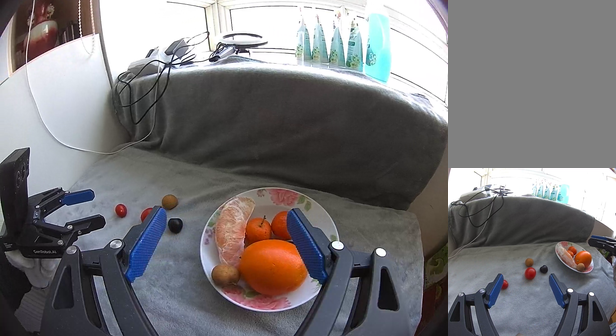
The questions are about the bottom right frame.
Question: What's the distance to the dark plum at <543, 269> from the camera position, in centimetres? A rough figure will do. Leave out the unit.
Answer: 23

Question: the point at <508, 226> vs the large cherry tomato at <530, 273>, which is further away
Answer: point at <508, 226>

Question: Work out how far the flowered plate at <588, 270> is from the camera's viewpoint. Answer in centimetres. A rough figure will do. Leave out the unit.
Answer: 23

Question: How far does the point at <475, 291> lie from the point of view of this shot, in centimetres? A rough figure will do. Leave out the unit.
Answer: 15

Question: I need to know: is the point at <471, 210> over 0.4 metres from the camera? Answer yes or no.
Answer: no

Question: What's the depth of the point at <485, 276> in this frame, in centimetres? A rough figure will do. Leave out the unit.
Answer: 19

